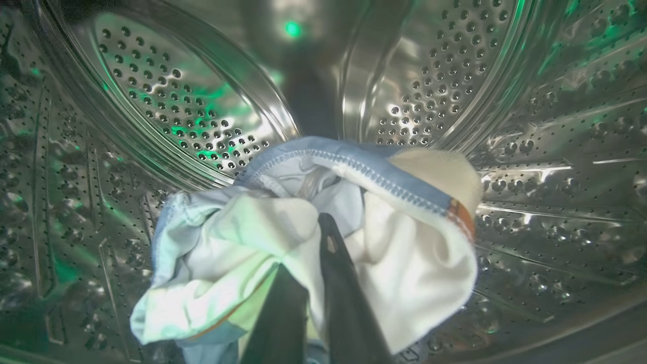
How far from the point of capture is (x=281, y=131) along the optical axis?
30.5cm

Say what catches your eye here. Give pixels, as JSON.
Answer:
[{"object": "clothes", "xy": [405, 243]}]

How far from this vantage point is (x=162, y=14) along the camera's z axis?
23.5cm

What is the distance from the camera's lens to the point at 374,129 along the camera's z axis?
30.6cm

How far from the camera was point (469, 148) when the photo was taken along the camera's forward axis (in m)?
0.28

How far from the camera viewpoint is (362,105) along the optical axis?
29.2 cm

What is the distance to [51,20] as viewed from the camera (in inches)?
8.42

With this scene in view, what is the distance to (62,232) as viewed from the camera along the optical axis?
198 mm
